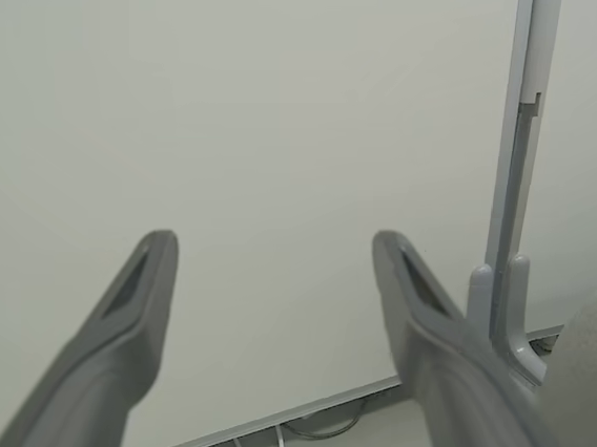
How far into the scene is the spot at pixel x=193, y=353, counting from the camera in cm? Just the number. 65.3
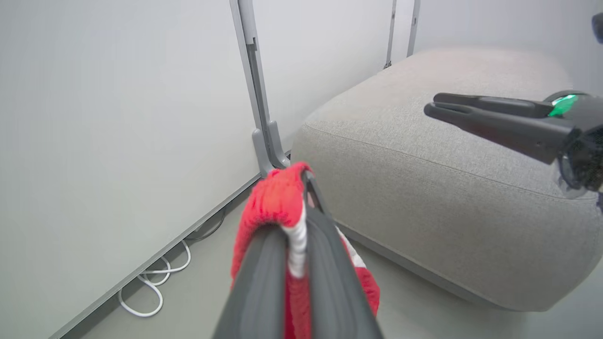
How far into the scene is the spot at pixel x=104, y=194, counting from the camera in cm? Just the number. 45.8
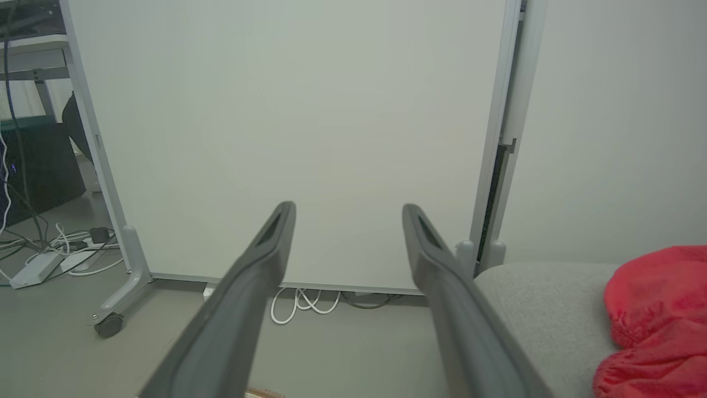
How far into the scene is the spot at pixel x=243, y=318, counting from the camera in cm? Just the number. 6.4
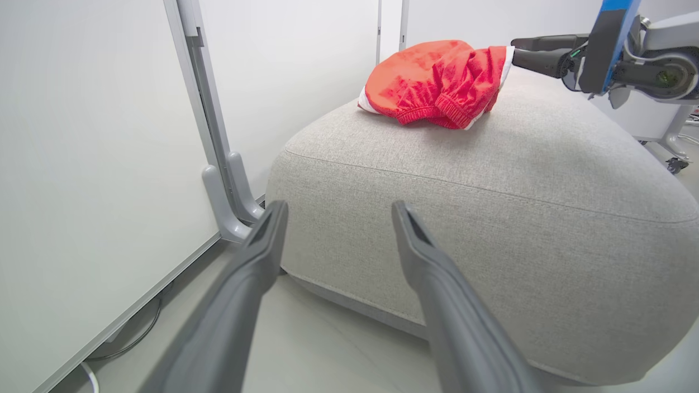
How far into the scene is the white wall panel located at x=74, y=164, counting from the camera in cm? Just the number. 35.7
